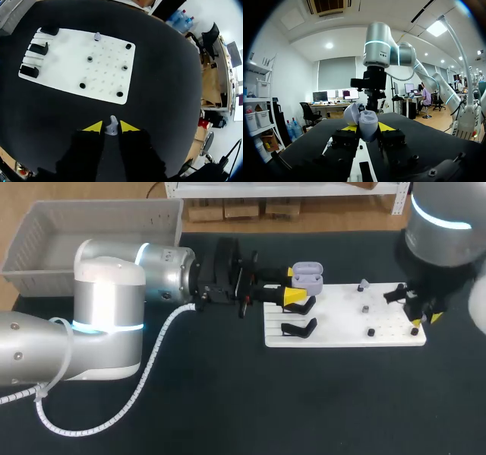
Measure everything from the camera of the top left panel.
Could you estimate how much farther the spot at pixel (175, 96) is from the camera than the spot at pixel (121, 67) (centimetres)? Number only.
=> 4.9
Depth to the spot at pixel (140, 38), please. (Unit: centimetres) Number only.
=> 24.6
Would the spot at pixel (105, 11) be more than 45 cm from the camera in this shot?
=> No
Which is closer to the camera if you compare the spot at pixel (50, 135) and the spot at pixel (131, 23)?
=> spot at pixel (50, 135)
